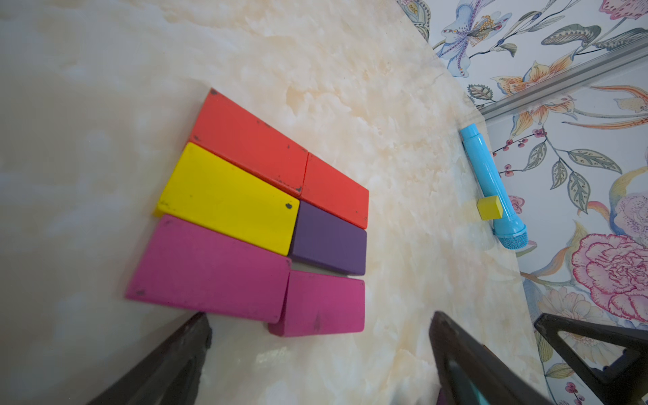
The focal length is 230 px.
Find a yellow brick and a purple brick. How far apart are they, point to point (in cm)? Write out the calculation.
Yellow brick: pixel (212, 194), depth ≈ 9.7 cm
Purple brick: pixel (329, 242), depth ≈ 13.6 cm
Offset across the image ≈ 5.7 cm
Depth offset = 13.6 - 9.7 = 3.9 cm
Straight-line distance = √(offset across the image² + depth offset²) = √(5.7² + 3.9²) = 6.9 cm
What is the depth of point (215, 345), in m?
0.099
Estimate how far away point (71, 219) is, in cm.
7.8
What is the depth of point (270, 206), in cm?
11.4
